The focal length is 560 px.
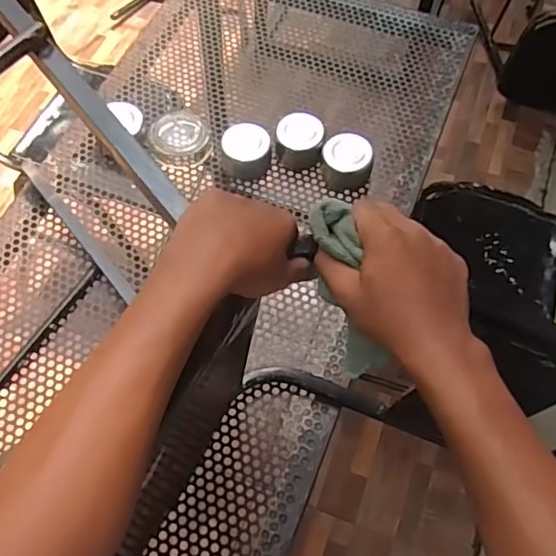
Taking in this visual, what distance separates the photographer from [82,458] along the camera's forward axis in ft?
0.938

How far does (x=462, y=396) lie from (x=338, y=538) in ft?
3.871

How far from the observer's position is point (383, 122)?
1.877m

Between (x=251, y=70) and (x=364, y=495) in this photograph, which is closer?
(x=364, y=495)

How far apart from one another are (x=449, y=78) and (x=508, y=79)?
1.023m

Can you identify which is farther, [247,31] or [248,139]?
[247,31]

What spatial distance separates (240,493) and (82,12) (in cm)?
222.2

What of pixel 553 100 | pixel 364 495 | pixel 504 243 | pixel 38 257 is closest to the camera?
pixel 38 257

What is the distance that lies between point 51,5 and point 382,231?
245.0cm

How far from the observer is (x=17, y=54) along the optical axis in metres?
0.485

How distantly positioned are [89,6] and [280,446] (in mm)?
2223

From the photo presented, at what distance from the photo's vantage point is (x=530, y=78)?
187.8cm

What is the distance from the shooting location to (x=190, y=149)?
0.962 metres

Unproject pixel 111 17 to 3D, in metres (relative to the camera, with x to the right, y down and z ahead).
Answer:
(-0.655, -1.027, 2.233)

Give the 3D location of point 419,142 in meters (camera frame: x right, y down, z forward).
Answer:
(0.239, -0.229, 0.968)

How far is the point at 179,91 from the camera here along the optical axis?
118.8 centimetres

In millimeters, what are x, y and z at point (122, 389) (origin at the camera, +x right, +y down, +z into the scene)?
(-86, 62, 309)

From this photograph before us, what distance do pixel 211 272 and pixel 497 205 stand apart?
1.013m

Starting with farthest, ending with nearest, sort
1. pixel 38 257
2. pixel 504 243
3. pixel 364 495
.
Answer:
1. pixel 364 495
2. pixel 504 243
3. pixel 38 257

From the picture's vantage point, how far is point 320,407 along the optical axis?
743mm

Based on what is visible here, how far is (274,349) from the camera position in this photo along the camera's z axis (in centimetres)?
79.1

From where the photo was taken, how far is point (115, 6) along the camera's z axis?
234.1cm

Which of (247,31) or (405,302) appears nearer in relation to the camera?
(405,302)
